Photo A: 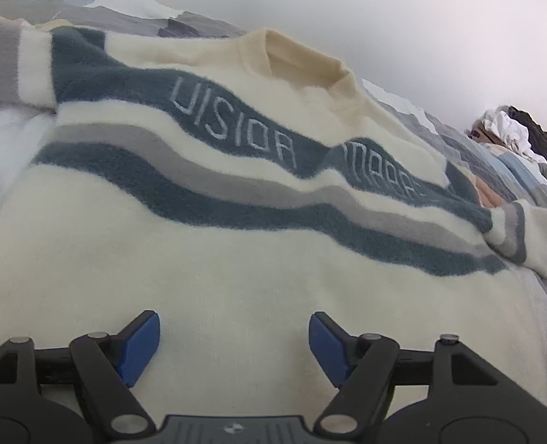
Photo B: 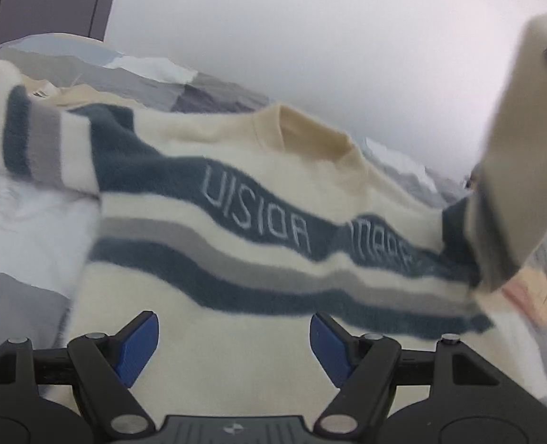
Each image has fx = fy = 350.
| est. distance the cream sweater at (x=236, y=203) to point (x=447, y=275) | 29cm |
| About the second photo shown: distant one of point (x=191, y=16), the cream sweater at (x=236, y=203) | Point (x=191, y=16) |
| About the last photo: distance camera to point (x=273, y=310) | 27cm |
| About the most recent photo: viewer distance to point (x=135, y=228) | 27cm |
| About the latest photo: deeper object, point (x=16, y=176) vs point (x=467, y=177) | Point (x=467, y=177) |
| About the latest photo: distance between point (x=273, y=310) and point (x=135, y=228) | 13cm |
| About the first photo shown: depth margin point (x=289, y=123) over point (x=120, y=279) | 23cm |
